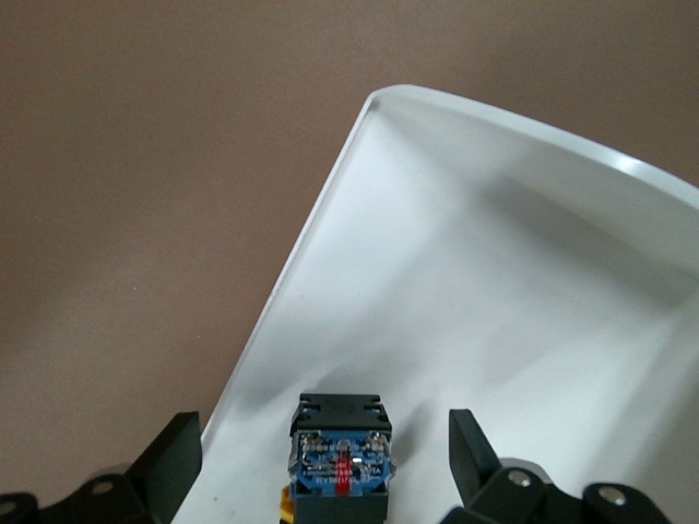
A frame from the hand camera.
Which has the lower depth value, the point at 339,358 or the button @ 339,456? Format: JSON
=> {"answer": "button @ 339,456"}
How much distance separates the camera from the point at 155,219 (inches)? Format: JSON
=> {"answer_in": 11.5}
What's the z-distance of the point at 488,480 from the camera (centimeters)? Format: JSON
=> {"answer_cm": 11.0}
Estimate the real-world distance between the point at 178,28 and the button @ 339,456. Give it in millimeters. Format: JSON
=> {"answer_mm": 278}
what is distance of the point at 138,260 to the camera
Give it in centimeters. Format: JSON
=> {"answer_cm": 29.6}
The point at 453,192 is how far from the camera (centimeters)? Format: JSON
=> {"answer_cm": 16.5}
